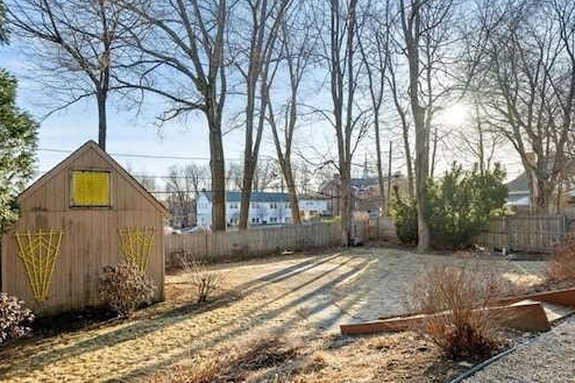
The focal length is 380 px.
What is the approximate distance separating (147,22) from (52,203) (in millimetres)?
9267

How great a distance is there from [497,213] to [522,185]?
35831 mm

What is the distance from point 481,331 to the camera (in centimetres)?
345

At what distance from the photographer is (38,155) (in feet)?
20.9

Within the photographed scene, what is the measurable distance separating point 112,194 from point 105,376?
3.93 meters

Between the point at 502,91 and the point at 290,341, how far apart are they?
1717 centimetres

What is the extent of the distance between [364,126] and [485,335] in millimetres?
19972

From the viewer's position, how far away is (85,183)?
7.35 meters

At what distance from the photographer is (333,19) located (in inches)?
730

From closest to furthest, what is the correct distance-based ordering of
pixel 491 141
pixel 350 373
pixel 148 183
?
1. pixel 350 373
2. pixel 491 141
3. pixel 148 183

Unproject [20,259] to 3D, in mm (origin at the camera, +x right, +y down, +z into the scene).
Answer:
(-4549, 1162, 6636)

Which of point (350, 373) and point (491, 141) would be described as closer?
point (350, 373)

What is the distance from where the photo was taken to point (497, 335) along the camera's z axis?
373 cm

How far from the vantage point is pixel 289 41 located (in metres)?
18.6

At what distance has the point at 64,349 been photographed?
5.57m

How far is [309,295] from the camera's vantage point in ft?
28.5

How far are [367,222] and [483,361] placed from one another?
17381mm

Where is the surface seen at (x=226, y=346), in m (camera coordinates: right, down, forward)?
(-0.86, 2.21, 5.35)

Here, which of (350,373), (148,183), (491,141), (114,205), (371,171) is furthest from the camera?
(148,183)

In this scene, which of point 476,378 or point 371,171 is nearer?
point 476,378

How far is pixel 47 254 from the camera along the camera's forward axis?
6887 mm

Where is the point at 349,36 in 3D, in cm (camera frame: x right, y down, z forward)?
(305, -750, 1855)

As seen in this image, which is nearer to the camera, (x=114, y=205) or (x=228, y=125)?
(x=114, y=205)
